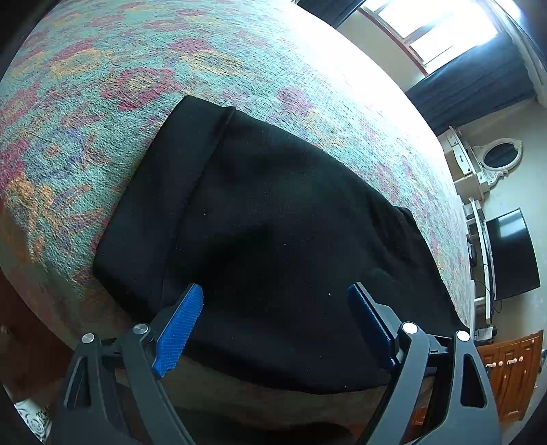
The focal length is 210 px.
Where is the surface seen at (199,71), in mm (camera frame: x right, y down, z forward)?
(-79, -166, 165)

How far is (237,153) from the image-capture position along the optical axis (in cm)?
13.2

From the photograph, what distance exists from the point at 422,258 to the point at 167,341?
0.315 metres

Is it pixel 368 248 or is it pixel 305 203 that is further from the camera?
pixel 368 248

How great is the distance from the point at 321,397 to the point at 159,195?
0.191 m

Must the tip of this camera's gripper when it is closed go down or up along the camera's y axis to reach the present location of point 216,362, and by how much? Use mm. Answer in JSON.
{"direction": "down", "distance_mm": 41}

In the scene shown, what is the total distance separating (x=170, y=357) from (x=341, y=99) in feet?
1.332

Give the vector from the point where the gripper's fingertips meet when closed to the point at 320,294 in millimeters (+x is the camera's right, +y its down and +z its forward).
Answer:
(33, 10, 10)

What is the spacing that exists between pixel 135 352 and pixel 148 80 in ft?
0.679

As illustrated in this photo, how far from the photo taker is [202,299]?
0.102 meters

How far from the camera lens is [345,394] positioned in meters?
0.145

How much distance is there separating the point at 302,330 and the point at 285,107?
220mm

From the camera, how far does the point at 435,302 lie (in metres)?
0.253

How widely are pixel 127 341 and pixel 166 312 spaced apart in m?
0.024

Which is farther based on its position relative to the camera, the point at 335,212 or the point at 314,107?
the point at 314,107

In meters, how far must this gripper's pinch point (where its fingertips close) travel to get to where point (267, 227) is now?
0.036

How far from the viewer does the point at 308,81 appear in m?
0.272

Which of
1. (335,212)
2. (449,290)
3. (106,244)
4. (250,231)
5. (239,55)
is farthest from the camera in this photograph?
(449,290)

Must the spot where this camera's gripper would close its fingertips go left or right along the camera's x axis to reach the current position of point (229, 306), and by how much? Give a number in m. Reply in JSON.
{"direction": "left", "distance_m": 0.025}

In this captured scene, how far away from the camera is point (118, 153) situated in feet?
0.353

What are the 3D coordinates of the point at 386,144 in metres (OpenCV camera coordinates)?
(0.219, -0.167, 0.350)

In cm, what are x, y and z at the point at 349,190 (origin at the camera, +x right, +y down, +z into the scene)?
(6.7, -3.5, 18.1)

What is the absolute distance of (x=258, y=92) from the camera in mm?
198

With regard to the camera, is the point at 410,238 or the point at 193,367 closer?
the point at 193,367

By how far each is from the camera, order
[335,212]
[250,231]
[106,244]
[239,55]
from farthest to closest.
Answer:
[239,55] → [335,212] → [250,231] → [106,244]

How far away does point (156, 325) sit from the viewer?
2.65 inches

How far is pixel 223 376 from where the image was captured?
10.4 cm
